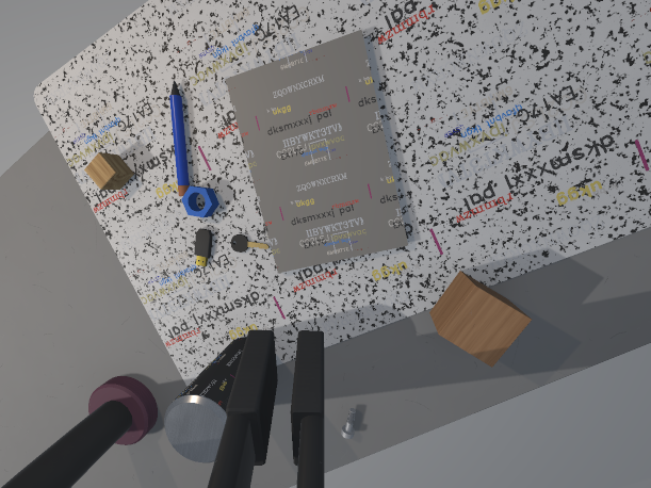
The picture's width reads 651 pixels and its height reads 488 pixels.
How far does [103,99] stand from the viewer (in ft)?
1.21

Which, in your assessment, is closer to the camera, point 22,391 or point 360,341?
point 360,341

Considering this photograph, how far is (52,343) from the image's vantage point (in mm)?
440

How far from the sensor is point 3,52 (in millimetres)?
1104

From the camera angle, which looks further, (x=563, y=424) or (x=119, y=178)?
(x=563, y=424)

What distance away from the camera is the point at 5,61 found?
1.11 meters

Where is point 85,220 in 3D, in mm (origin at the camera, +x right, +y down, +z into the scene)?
(-302, -30, 400)

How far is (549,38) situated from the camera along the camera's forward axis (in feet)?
0.95

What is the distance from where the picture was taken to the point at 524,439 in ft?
3.36

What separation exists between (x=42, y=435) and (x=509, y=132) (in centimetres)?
73.5

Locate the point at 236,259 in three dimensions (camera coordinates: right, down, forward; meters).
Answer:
(-0.105, 0.018, 0.373)

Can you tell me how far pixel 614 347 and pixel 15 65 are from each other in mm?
1730

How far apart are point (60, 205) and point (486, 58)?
1.673 feet

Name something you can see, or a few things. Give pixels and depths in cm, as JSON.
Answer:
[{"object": "key", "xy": [245, 243], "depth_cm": 36.4}, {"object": "bolt", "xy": [348, 426], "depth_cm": 37.3}, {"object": "nut", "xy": [193, 204], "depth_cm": 36.3}, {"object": "can", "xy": [204, 407], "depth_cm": 26.7}, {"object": "plug", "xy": [202, 246], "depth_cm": 36.9}, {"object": "book", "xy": [319, 155], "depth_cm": 32.9}]

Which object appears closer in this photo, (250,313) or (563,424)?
(250,313)

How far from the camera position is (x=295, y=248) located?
0.35m

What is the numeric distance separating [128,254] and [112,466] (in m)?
0.32

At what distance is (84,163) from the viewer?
385 millimetres
